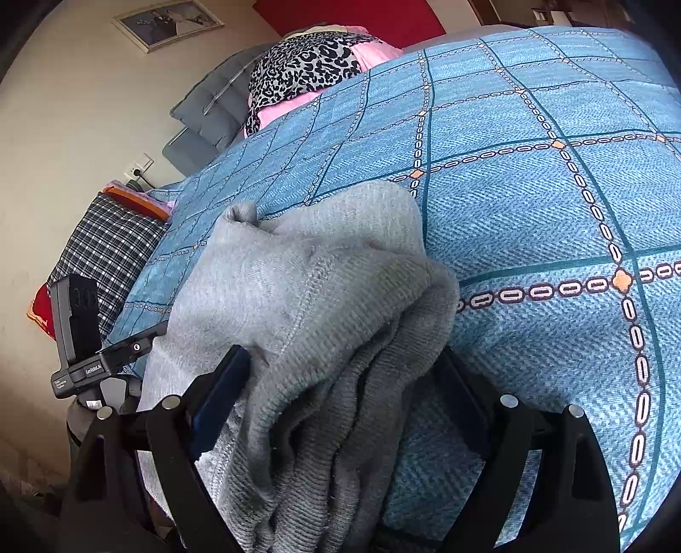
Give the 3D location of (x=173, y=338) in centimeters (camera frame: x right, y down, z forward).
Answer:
(-11.9, 4.3, 16.1)

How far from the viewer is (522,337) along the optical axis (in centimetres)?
9.3

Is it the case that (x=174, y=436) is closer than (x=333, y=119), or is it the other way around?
(x=174, y=436)

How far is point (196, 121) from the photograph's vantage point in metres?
1.10

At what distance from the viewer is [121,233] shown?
2.070 ft

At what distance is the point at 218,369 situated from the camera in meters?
0.09

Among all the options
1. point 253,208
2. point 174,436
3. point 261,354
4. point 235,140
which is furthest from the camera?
point 235,140

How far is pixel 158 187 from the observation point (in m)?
1.12

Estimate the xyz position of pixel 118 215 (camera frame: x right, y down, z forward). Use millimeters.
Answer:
(-759, -221, 653)

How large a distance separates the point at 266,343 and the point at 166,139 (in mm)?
1679

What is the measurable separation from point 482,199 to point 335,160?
0.706 ft

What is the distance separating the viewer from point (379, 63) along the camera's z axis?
0.71m

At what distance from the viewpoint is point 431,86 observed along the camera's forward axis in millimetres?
315

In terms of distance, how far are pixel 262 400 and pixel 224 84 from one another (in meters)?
1.90

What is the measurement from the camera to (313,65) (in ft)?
2.45

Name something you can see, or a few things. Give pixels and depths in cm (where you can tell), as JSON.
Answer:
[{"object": "checked cushion", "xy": [101, 246]}, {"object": "pants", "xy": [307, 289], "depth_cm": 10.3}]

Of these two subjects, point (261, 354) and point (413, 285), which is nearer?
point (413, 285)

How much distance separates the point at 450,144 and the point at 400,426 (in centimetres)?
23.0
